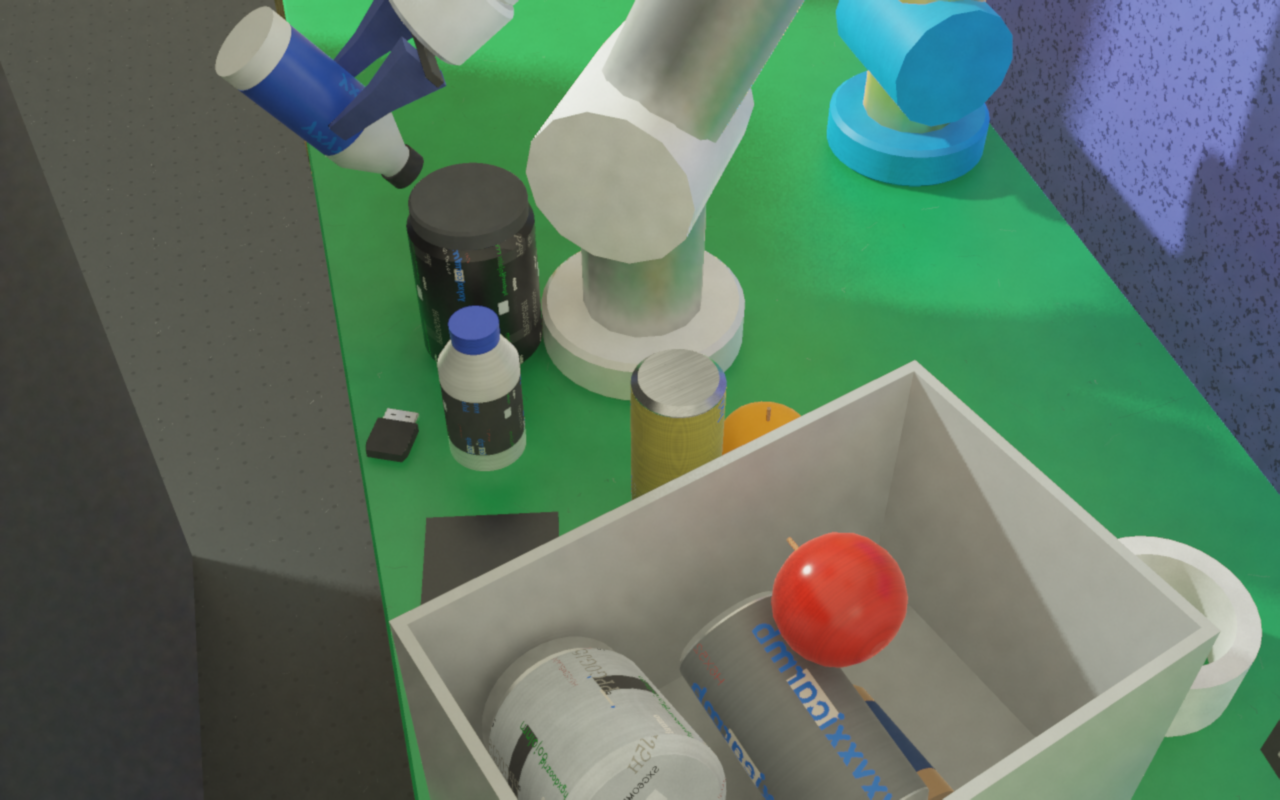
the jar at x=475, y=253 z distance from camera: 85 cm
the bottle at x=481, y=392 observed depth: 82 cm
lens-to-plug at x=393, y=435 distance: 88 cm
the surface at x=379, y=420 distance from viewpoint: 89 cm
